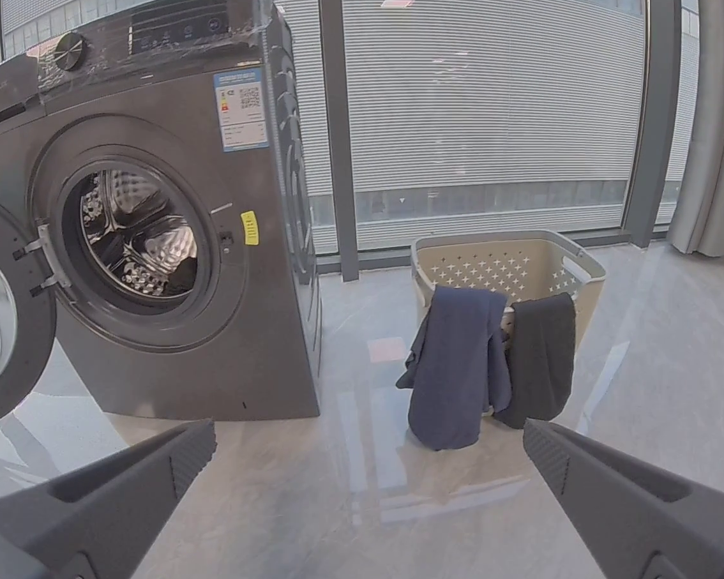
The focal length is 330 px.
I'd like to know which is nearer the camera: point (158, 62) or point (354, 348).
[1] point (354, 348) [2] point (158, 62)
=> [2] point (158, 62)
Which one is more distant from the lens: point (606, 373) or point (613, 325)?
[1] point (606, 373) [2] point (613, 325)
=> [2] point (613, 325)
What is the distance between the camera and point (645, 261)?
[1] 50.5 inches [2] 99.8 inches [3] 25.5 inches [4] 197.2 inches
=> [1] 50.5 inches
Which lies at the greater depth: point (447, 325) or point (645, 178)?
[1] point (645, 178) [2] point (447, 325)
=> [1] point (645, 178)
